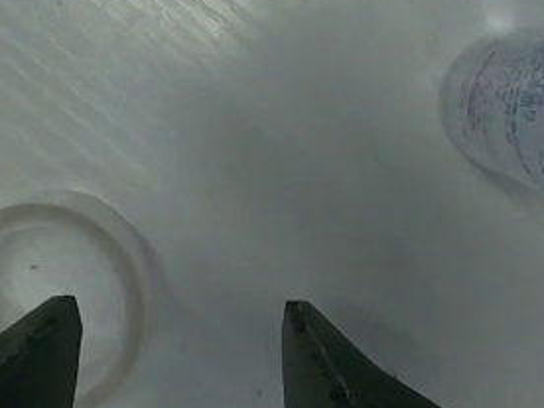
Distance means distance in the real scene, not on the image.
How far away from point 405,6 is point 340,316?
0.075m

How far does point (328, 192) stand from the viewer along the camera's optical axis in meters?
0.187

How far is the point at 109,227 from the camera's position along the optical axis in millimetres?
187

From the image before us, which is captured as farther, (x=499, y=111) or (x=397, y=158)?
(x=397, y=158)

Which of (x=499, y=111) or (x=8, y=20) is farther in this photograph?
(x=8, y=20)

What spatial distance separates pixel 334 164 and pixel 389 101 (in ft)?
0.063

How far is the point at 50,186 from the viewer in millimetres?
185

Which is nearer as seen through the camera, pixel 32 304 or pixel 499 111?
pixel 499 111

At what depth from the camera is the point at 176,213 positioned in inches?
7.36

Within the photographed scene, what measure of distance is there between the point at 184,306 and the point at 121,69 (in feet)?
0.195

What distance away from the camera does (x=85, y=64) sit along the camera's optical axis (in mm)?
181

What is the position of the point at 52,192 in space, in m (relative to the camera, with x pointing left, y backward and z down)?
(0.054, -0.185, -0.003)

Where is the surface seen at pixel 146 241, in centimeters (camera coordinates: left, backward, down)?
(3.1, -18.8, 0.9)

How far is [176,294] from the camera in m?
0.190

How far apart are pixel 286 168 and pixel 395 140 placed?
2.6 centimetres

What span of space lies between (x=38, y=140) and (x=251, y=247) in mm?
58

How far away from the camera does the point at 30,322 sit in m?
0.125

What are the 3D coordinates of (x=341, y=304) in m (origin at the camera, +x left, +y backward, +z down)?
(-0.017, -0.192, 0.025)

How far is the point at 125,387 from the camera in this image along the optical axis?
194 millimetres

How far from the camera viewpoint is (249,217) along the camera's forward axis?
0.615ft

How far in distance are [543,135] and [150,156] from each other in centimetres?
9.6
